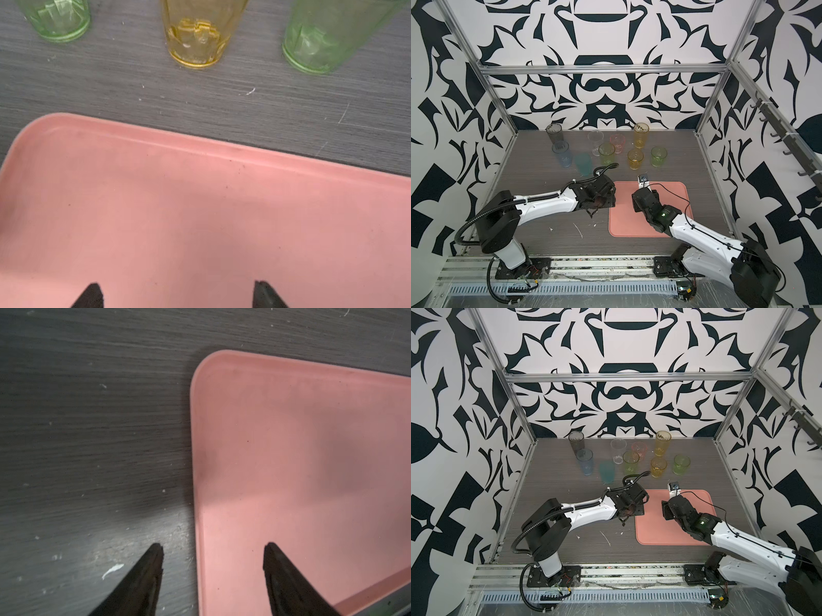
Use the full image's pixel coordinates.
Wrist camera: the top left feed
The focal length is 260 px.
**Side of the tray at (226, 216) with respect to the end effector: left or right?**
Right.

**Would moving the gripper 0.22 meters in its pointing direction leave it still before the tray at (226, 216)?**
No.

